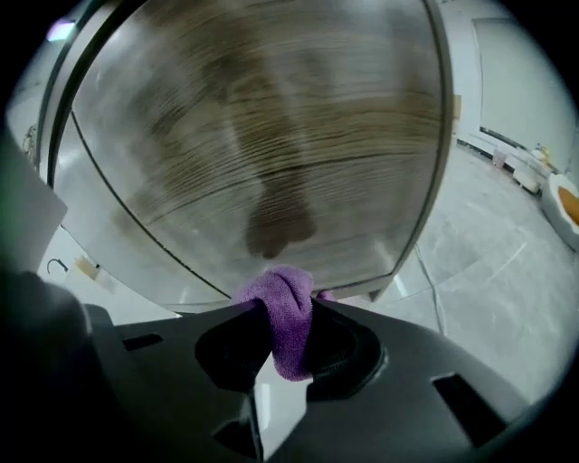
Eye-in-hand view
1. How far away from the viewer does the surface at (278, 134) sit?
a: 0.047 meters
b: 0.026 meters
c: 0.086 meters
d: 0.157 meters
c
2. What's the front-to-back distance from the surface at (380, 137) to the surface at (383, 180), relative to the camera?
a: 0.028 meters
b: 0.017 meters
a
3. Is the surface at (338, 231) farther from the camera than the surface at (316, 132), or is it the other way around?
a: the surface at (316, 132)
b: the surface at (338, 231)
b
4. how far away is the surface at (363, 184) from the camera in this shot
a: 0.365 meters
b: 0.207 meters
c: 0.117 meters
c
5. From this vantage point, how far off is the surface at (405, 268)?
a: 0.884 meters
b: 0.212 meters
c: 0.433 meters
c
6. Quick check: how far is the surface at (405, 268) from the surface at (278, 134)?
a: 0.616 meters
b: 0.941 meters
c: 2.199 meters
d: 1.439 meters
a
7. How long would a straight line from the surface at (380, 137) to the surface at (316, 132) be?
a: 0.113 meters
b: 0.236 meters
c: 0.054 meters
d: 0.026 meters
c
